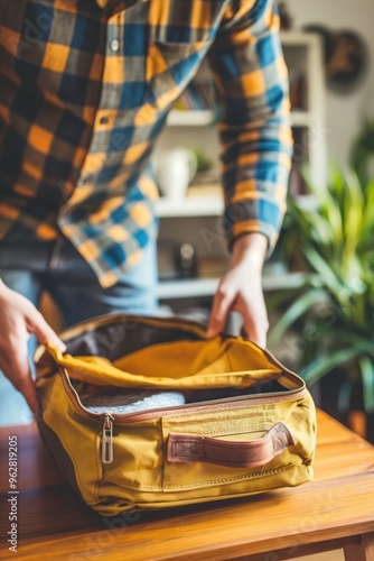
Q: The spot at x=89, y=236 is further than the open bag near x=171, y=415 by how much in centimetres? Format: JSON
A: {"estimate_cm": 65}
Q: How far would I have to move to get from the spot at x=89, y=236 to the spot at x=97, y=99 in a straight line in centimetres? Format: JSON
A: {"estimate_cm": 30}
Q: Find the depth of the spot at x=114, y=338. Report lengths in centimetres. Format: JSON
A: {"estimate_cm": 174}
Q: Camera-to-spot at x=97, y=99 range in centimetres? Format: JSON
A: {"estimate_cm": 179}
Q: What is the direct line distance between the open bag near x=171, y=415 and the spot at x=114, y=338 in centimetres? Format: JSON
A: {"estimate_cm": 43}
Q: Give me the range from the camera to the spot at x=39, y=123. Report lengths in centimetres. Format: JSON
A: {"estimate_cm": 184}
